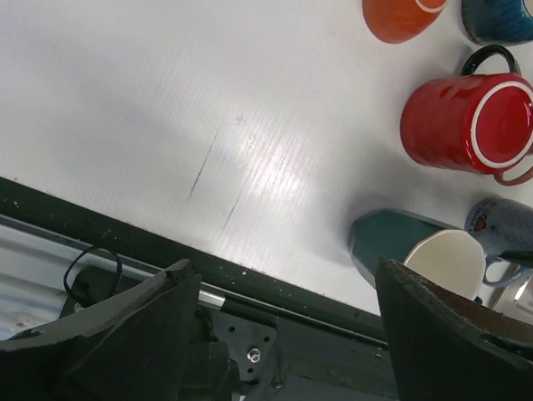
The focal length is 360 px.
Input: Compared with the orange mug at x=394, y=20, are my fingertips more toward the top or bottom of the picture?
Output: The fingertips are nearer the bottom of the picture than the orange mug at x=394, y=20.
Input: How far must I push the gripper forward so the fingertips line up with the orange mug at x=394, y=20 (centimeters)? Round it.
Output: I'd say 23 cm.
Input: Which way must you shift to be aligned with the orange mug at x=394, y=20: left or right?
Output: I'm going with right.
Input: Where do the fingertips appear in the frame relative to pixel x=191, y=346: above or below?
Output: In the frame, the fingertips are above pixel x=191, y=346.
